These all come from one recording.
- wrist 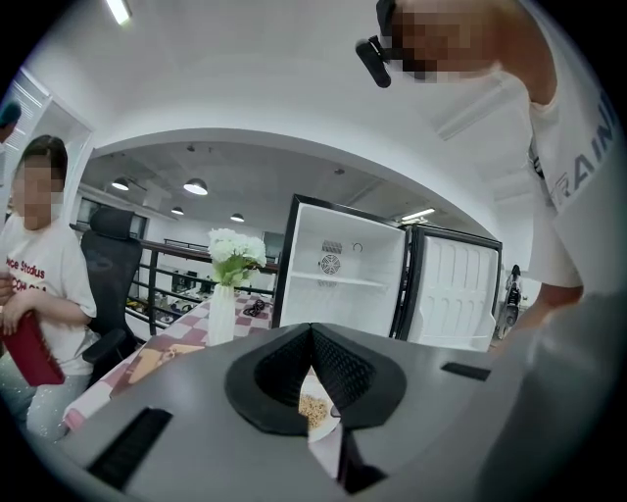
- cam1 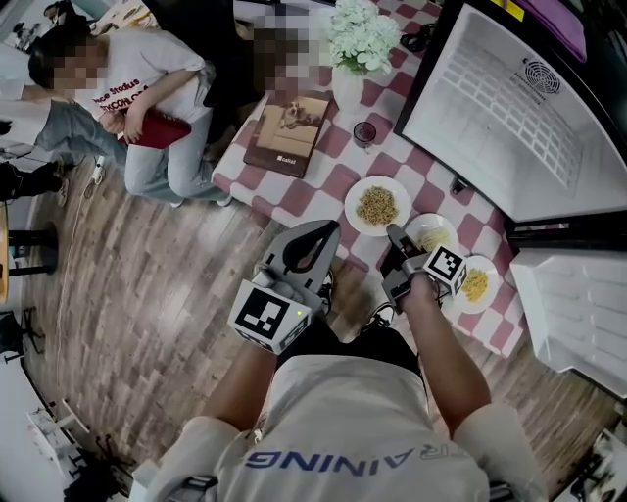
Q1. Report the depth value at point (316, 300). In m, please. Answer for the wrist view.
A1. 0.61 metres

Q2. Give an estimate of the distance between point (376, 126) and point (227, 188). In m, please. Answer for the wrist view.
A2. 3.96 metres

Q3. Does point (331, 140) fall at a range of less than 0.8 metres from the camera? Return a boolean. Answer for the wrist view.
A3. false

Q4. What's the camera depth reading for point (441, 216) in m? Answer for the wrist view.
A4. 3.48 metres

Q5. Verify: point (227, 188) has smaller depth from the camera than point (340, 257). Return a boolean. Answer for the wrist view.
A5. false

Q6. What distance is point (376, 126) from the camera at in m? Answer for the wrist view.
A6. 1.36 metres

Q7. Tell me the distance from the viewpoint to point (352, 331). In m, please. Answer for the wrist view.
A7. 0.09 metres

